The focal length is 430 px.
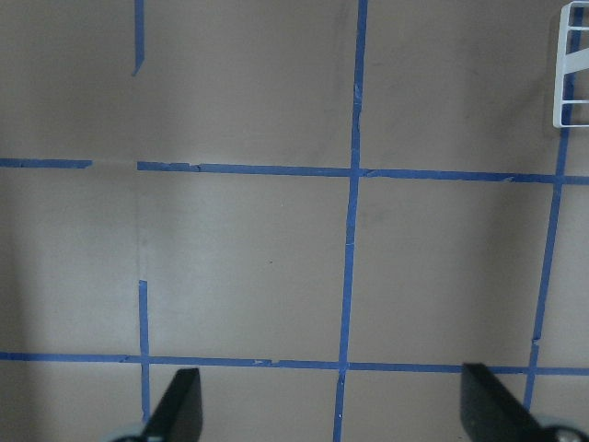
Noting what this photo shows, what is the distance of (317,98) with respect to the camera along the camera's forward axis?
48.3cm

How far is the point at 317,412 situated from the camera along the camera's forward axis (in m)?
0.545

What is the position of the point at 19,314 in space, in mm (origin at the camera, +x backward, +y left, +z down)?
(-524, 340, 115)

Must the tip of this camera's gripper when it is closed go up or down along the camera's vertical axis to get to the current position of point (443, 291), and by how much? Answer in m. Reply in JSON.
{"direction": "down", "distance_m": 0.028}

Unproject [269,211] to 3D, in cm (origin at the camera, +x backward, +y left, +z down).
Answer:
(-50.4, 3.2, -1.2)

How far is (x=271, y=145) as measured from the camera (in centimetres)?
49.2

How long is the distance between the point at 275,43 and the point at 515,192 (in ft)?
1.066

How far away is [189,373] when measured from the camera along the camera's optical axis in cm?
14.0

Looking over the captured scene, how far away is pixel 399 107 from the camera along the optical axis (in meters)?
0.485

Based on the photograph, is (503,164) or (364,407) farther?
(364,407)

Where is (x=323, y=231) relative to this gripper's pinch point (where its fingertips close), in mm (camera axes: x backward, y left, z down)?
(-348, -20, -45)

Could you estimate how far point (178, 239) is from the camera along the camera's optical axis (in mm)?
509

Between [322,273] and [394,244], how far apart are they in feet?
0.304

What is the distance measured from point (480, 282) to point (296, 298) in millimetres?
224

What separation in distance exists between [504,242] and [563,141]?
133 millimetres

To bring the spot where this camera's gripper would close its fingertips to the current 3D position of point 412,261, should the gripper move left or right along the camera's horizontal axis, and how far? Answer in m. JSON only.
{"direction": "right", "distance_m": 0.128}

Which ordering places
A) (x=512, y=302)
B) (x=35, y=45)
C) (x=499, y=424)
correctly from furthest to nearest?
(x=512, y=302)
(x=35, y=45)
(x=499, y=424)

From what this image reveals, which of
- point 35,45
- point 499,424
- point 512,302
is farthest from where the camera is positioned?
point 512,302

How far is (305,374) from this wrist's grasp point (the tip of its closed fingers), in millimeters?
400

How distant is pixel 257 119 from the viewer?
487 mm

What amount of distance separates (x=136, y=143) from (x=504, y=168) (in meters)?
0.426

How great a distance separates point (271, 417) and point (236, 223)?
0.834 feet

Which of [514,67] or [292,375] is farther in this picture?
[292,375]

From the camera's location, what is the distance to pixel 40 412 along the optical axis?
545mm

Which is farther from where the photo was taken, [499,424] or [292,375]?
[292,375]

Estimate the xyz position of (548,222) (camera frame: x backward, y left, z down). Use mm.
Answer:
(-506, -298, 2)

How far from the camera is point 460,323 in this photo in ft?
1.726
